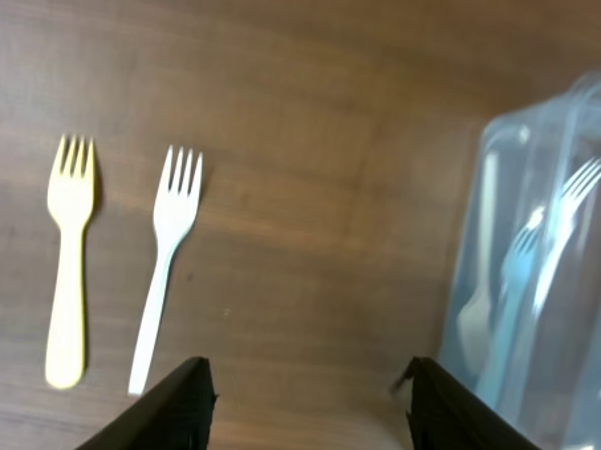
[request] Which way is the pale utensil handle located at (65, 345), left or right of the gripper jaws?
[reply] left
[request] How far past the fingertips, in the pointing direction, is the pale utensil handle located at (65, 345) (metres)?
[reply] 0.143
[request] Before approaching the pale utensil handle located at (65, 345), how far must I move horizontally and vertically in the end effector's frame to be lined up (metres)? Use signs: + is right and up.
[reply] -0.162, -0.120
